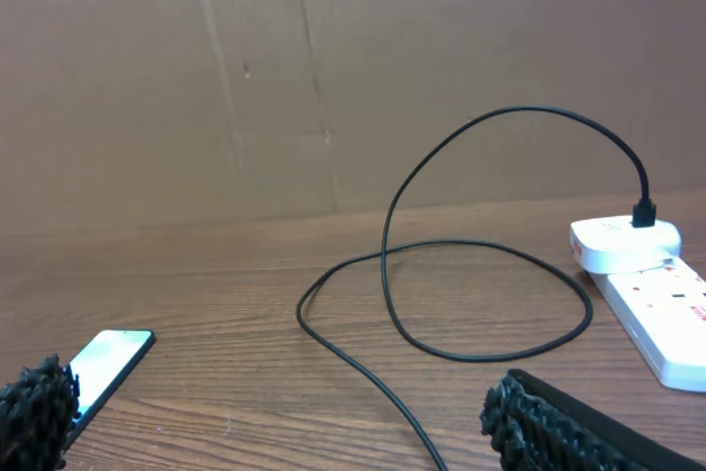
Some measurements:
Prompt: Sideways move to line up with the phone, please. Give it in centimeters. Number only. Count right as positive.
Response: -18.7

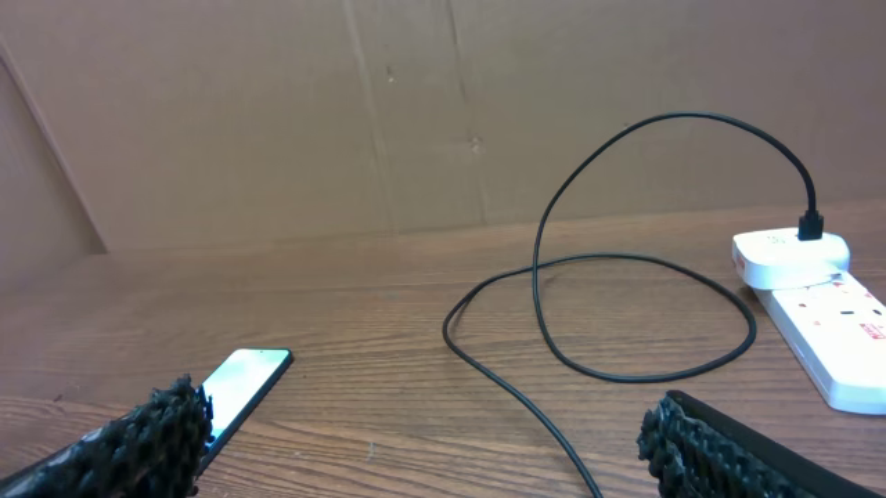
Prompt: Sideways move to line up with the phone, please. Give it in centimeters. Number only. Use signs: + is right.
Response: -18.7

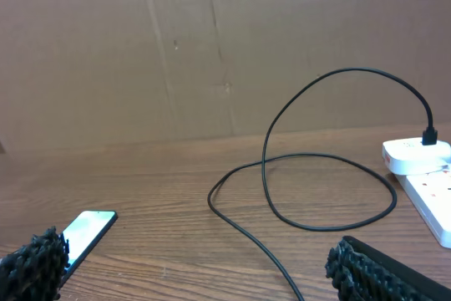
Prompt: Sideways move to line up with the white power strip at (440, 191), please. Give it in centimeters. Number only. Count right as positive.
Response: 27.6

